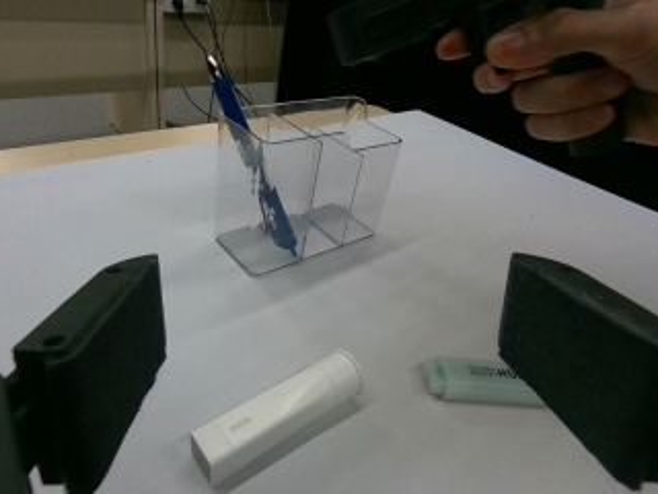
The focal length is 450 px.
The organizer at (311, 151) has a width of 13.0 cm.
